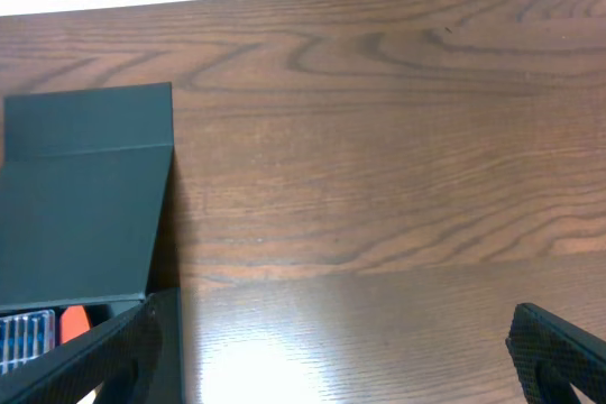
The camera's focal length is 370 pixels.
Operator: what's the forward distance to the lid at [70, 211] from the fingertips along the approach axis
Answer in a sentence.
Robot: For the fingertips to be even with the lid at [70, 211], the arm must advance 27.2 cm.
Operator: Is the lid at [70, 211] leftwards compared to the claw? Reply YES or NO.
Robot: YES
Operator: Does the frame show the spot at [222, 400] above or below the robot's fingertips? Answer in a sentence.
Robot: The spot at [222, 400] appears below the robot's fingertips in the frame.
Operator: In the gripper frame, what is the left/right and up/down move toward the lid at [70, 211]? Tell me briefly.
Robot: Go 28.2 cm left and 10.0 cm down.
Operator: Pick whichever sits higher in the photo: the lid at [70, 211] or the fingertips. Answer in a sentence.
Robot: The lid at [70, 211] is higher in the photo.
